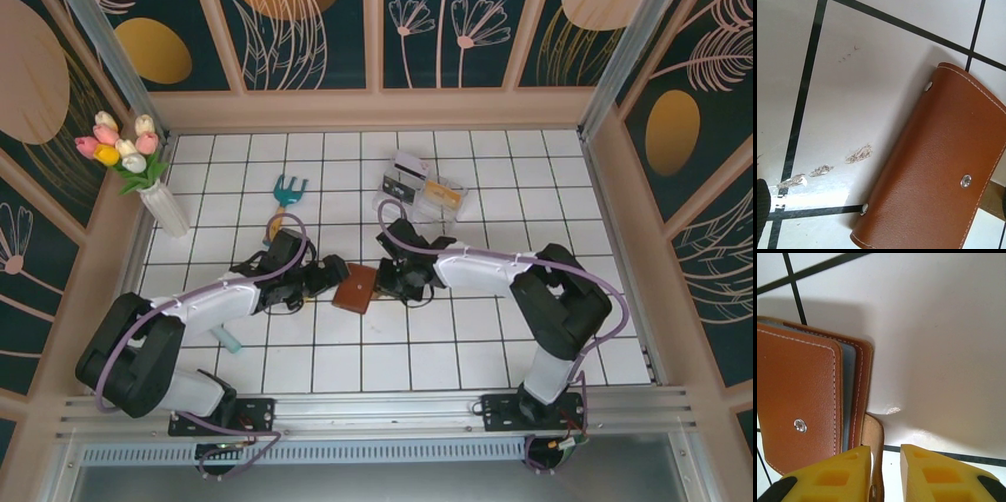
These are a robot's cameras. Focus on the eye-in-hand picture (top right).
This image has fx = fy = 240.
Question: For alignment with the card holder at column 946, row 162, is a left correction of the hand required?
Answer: No

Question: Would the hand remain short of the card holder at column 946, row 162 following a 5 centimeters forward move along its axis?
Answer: No

